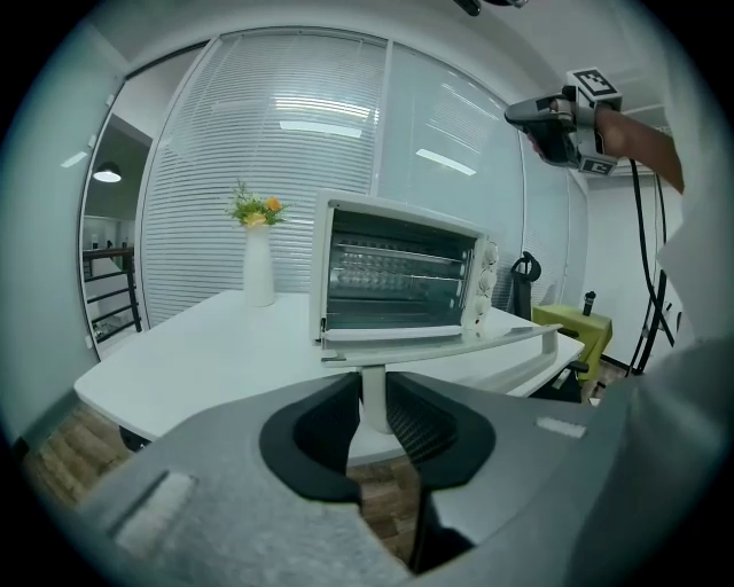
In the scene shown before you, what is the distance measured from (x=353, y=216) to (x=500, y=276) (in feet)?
3.60

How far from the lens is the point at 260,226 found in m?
0.41

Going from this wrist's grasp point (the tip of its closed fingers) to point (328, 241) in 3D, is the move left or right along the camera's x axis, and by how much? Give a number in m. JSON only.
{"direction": "left", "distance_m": 0.073}

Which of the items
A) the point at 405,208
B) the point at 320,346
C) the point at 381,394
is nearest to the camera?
the point at 381,394

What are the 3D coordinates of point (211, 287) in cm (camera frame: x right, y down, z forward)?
(-65.3, -1.5, 57.4)

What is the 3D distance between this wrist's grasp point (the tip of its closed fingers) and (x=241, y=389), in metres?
0.20

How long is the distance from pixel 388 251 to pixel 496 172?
3.557ft

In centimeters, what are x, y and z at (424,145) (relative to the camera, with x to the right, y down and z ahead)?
(26.7, -69.7, 66.0)

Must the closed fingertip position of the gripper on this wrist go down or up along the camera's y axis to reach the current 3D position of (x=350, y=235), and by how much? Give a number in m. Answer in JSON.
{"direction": "up", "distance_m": 0.154}

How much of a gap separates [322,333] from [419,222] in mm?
268

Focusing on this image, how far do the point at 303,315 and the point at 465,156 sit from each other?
108.7cm

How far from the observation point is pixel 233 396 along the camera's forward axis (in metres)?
0.16

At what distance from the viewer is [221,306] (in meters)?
0.42

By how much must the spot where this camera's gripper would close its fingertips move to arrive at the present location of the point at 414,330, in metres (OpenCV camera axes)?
(0.088, 0.031, 0.244)

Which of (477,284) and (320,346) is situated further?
(477,284)

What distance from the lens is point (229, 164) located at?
49.0 cm

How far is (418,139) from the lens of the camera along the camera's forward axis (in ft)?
2.12

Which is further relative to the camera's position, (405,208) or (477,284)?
(477,284)

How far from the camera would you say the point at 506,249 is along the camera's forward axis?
921 mm

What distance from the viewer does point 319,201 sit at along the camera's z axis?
0.24m

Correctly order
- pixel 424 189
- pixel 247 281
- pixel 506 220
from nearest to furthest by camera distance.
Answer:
pixel 247 281 < pixel 424 189 < pixel 506 220

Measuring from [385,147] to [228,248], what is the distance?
2.559 ft

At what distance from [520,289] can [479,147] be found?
87.0cm

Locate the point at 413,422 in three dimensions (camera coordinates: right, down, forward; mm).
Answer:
(23, 69, 76)

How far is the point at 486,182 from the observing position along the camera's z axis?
2.577 feet

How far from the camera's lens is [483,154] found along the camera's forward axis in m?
0.74
